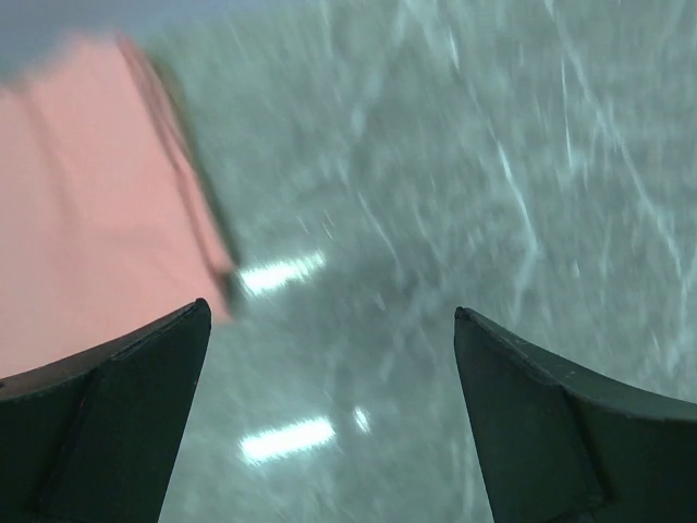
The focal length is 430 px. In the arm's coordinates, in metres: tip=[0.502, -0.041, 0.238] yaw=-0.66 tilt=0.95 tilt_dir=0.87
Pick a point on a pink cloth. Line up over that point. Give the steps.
Pink cloth: at (110, 242)
Spot straight below the gripper: (329, 302)
Offset right in the image: about -0.175 m
Offset up in the image: about 0.046 m
Image right, in the arm's axes = (cos(yaw), sin(yaw)) = (cos(-0.66), sin(-0.66)) = (0.790, -0.613)
Image up, in the arm's axes = (-sin(yaw), cos(yaw)) = (0.613, 0.790)
Move = offset right * image right + offset up * image up = -0.175 * (0.790, -0.613) + 0.046 * (0.613, 0.790) = (-0.110, 0.144) m
New position = tip + move = (0.502, -0.041) + (-0.110, 0.144) = (0.392, 0.103) m
Distance to move = sqrt((-0.110)^2 + 0.144^2) = 0.181 m
Lined up already (within 0.02 m)? 0.181 >= 0.02, so no
